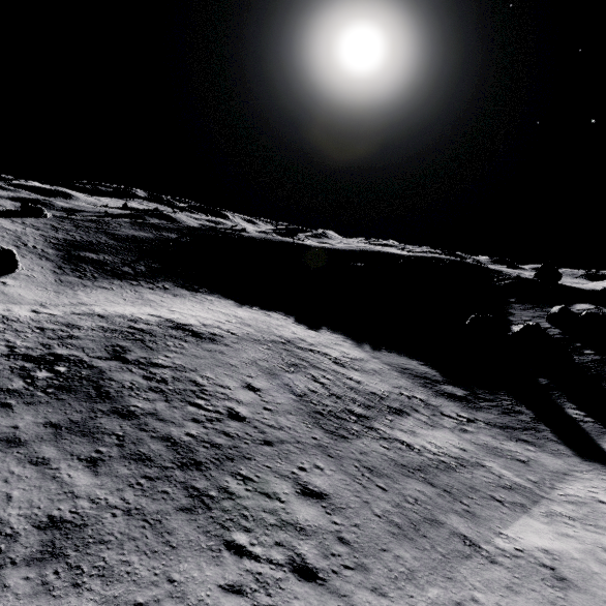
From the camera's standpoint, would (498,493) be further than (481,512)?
Yes

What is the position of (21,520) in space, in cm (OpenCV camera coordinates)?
(-849, 660, 976)

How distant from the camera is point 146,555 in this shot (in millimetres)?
9452

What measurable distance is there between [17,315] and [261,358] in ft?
58.3

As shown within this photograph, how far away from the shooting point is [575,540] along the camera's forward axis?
12917mm

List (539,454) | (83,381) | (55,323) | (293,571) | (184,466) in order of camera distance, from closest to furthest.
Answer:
(293,571) < (184,466) < (83,381) < (539,454) < (55,323)

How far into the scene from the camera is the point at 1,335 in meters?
20.3

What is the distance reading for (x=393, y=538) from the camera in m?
11.7

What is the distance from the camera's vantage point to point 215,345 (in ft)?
79.5

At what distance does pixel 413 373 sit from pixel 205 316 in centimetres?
1927

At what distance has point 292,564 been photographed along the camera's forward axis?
1006 centimetres

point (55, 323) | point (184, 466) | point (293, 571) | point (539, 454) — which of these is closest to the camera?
point (293, 571)

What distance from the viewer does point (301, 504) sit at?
40.5ft

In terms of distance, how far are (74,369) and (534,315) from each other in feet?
144

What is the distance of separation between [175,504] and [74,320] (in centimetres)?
1933

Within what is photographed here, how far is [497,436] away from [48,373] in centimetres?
2577

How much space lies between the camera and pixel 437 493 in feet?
47.2

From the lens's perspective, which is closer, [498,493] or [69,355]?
[498,493]

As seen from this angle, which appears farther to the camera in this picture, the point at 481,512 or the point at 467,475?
the point at 467,475

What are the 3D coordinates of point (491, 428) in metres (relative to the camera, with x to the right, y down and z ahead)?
(12.06, 8.09, 20.85)

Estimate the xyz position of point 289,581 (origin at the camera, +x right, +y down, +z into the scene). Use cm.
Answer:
(-41, 828, 951)

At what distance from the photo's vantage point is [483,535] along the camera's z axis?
1273cm

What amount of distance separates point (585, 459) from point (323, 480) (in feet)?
51.7
